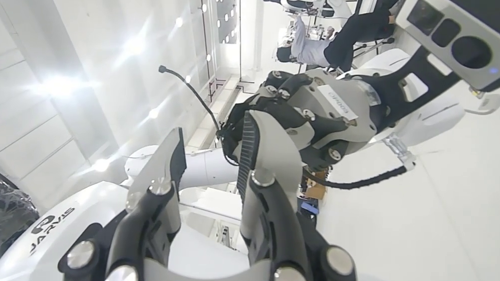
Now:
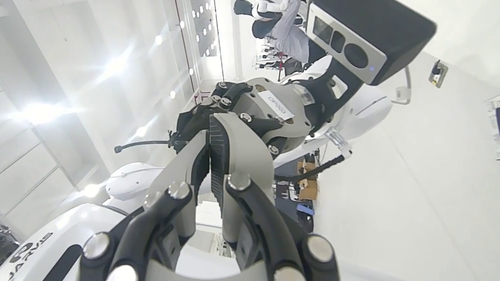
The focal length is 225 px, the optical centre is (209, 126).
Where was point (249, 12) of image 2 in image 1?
[278, 0]
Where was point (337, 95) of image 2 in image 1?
[410, 98]
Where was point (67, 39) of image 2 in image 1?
[90, 14]
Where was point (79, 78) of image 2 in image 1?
[98, 54]
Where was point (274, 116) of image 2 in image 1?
[336, 115]
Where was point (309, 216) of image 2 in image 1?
[313, 214]
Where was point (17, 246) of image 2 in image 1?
[37, 215]
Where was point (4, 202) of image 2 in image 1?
[21, 167]
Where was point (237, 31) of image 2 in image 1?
[260, 19]
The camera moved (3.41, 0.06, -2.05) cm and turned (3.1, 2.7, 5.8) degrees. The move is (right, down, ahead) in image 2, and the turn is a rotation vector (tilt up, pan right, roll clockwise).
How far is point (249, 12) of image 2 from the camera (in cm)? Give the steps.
In image 1: (278, 0)
Lens distortion: small
Without the rotation = (278, 0) rotated by (-3.1, -2.7, -5.8) degrees = (253, 11)
Disparity in x = 253 − 249 = 4 px, too small to triangulate
Depth ≈ 285.1 cm
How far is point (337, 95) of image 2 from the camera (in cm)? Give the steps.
In image 1: (410, 98)
Lens distortion: small
Without the rotation = (410, 98) rotated by (-3.1, -2.7, -5.8) degrees = (387, 92)
Disparity in x = 387 − 337 = 50 px
Pixels from centre = 387 − 209 = 178 px
Depth = (focal length × move right − pixels from centre × move ahead) / disparity = (225 × 3.41 − 178 × (-2.05)) / 50 = (767.25 − (-364.9)) / 50 = 1132.15 / 50 = 22.6 cm
